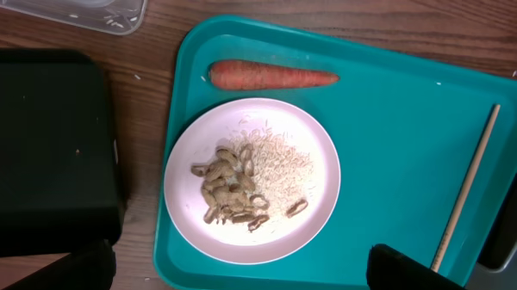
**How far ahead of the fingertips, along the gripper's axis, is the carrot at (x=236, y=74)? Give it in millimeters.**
Looks like 190 mm.

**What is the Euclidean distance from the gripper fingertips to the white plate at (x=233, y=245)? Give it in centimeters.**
About 23.9 cm from the white plate at (x=233, y=245).

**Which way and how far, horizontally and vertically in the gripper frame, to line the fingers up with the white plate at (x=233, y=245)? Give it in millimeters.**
It's 10 mm to the left and 164 mm down.

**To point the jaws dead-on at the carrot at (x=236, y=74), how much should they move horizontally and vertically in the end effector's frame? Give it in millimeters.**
To center the carrot at (x=236, y=74) on the tool axis, the gripper moves 5 mm to the left and 27 mm up.

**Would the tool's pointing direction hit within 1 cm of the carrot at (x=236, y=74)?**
no

